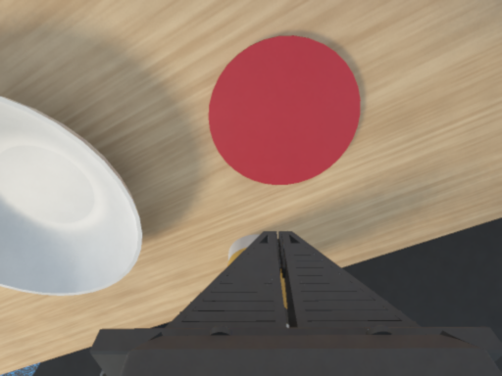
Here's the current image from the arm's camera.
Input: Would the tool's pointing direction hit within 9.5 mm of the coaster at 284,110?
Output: No
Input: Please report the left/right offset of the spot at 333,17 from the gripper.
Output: Right by 38 mm
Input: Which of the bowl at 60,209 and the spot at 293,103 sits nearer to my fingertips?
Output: The spot at 293,103
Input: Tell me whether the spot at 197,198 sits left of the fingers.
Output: Yes
